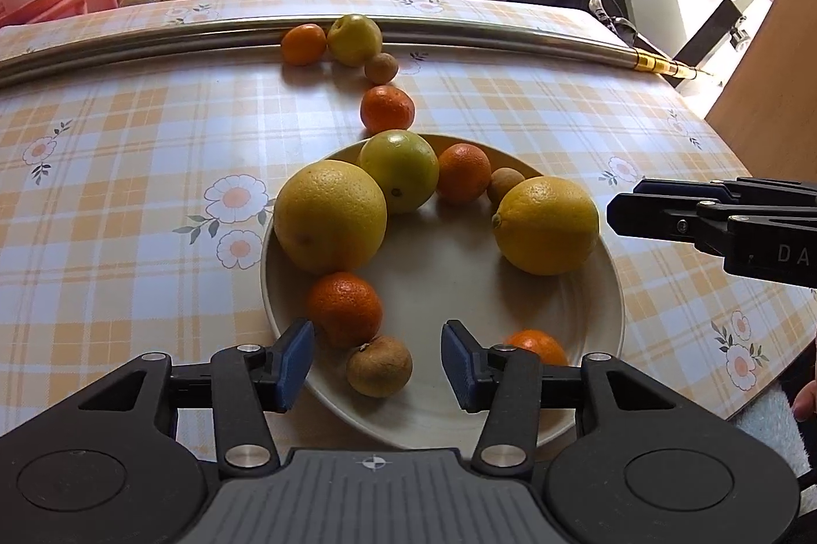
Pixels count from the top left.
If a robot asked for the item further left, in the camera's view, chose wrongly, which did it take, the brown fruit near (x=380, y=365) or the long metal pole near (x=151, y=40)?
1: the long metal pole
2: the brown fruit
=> 2
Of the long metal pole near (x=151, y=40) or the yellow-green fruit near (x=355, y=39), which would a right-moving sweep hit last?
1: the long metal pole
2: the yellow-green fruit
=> 2
